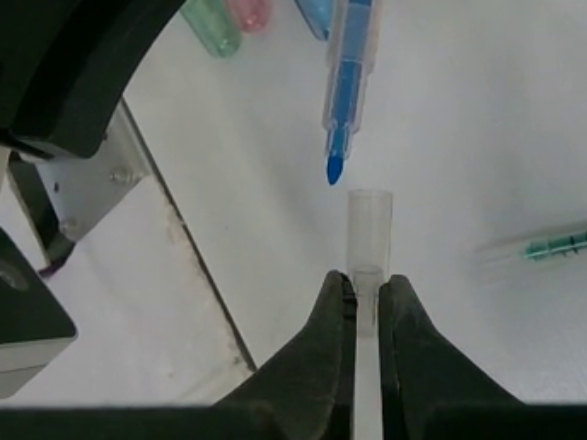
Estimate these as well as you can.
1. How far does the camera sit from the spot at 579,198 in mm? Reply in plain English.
From the lens, the spot at 579,198 is about 272 millimetres away.
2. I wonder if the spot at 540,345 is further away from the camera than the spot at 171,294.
no
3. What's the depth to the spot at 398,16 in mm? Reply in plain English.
The scene depth at the spot at 398,16 is 317 millimetres.
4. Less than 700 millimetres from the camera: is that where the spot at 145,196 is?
yes
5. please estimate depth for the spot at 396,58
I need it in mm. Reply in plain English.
The distance from the camera to the spot at 396,58 is 319 millimetres.
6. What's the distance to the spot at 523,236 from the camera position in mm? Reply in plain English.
The distance between the lens and the spot at 523,236 is 288 millimetres.
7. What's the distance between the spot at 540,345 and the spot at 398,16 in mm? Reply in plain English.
The spot at 398,16 lies at a distance from the spot at 540,345 of about 167 millimetres.
